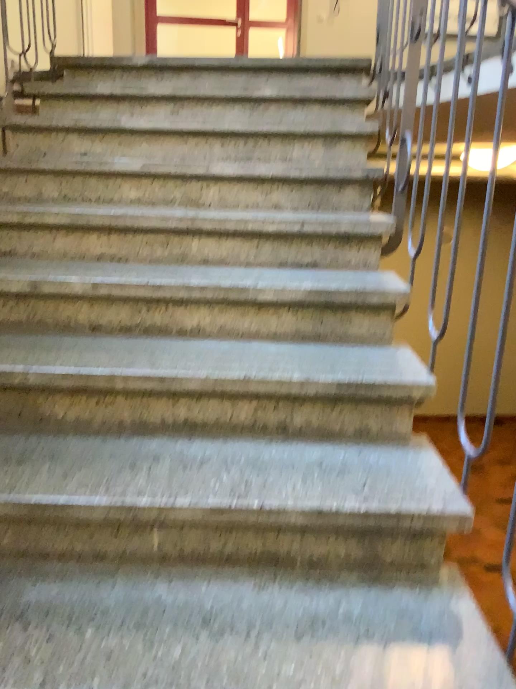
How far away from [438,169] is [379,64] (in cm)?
85

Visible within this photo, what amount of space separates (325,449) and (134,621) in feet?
1.89

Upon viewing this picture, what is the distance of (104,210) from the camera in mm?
2164

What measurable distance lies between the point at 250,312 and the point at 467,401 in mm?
698

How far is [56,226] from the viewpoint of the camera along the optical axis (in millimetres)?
2109

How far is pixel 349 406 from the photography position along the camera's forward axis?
1431 mm

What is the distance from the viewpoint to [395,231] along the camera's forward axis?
1745mm

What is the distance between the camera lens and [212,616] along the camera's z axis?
42.6 inches

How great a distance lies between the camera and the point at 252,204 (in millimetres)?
2182

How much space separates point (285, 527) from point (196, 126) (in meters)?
1.93

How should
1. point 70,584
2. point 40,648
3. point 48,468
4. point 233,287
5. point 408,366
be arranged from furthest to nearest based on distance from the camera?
point 233,287, point 408,366, point 48,468, point 70,584, point 40,648

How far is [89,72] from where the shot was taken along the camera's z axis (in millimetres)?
2883

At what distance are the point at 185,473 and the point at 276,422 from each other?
274 mm

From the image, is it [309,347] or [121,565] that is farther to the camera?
[309,347]

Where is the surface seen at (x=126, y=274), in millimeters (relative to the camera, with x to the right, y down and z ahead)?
(-421, -201, 1843)

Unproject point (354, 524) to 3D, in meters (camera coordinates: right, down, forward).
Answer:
(0.20, 0.38, 1.15)

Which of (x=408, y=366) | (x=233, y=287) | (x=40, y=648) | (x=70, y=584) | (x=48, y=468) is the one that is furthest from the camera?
(x=233, y=287)

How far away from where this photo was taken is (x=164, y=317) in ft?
5.45

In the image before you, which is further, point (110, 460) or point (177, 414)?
point (177, 414)

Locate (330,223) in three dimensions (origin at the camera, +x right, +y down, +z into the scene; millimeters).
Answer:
(261, -401, 2023)

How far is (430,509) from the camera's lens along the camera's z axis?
1144 millimetres

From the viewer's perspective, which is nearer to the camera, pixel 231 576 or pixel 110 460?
pixel 231 576

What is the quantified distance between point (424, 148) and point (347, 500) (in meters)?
0.96
